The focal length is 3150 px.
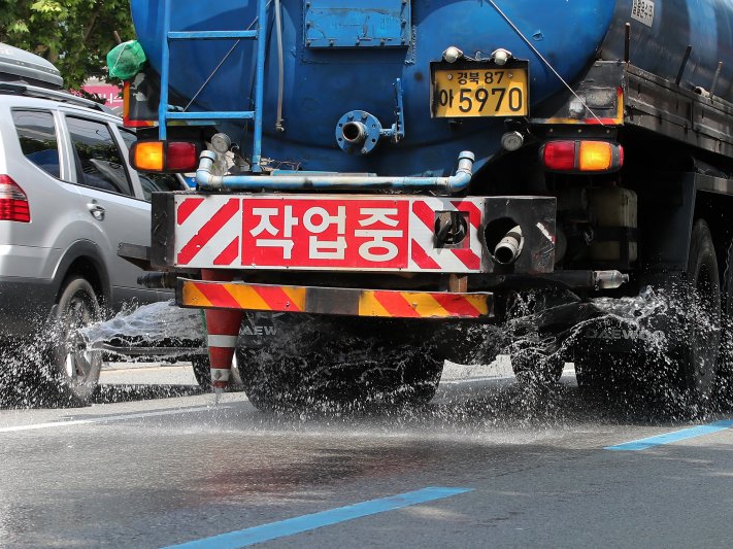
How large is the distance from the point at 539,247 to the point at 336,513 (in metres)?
4.15

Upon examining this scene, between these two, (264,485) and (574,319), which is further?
(574,319)

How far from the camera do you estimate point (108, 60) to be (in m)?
17.1

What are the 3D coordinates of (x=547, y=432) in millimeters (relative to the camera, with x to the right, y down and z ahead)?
(968, 841, 16785)

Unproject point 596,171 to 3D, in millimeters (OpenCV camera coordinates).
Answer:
(1118, -501, 15301)

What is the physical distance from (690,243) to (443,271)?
3.23m

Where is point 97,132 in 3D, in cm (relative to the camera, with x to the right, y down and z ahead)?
(-181, -96, 2112)

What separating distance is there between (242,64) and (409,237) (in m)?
1.82

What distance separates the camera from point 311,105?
16.3 metres

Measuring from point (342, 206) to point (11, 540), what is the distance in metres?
5.35

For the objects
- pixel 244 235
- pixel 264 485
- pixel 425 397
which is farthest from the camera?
pixel 425 397

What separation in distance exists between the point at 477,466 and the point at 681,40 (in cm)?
436

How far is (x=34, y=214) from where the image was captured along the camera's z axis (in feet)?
60.8

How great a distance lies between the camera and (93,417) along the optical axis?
1778 cm

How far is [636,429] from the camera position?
17396 mm

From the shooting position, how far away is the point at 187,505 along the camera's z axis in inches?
449

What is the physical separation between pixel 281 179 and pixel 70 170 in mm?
4517

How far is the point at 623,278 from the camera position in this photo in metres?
16.5

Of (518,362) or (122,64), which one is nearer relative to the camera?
(122,64)

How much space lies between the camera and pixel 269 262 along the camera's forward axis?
15.4m

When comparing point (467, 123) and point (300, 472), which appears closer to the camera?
point (300, 472)

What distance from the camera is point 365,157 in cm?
1630

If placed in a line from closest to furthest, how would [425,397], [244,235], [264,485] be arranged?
[264,485], [244,235], [425,397]
